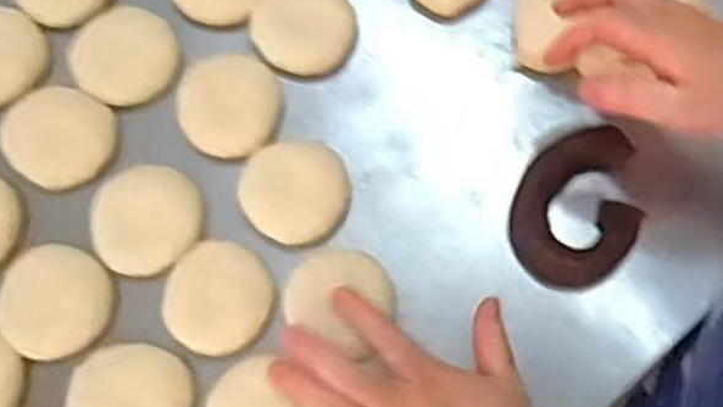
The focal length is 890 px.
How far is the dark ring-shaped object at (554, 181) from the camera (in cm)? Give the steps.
Edges: (575, 128), (574, 292)
True span ≈ 10.9 cm
Span in the image = √((575 - 574)² + (292 - 128)²) = 164 px
Depth = focal length × true span / span in the image = 890 × 10.9 / 164 = 59.2 cm
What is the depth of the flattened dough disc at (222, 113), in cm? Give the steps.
Edges: (232, 52), (232, 161)
True span ≈ 7.3 cm
Span in the image = 161 - 52 = 109 px
Depth = focal length × true span / span in the image = 890 × 7.3 / 109 = 59.6 cm
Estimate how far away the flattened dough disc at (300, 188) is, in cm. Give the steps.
Edges: (236, 194), (351, 194)
True span ≈ 7.6 cm
Span in the image = 351 - 236 = 115 px
Depth = focal length × true span / span in the image = 890 × 7.6 / 115 = 58.8 cm
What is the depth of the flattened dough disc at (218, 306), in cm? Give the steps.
Edges: (217, 240), (217, 358)
True span ≈ 7.5 cm
Span in the image = 358 - 240 = 118 px
Depth = focal length × true span / span in the image = 890 × 7.5 / 118 = 56.6 cm
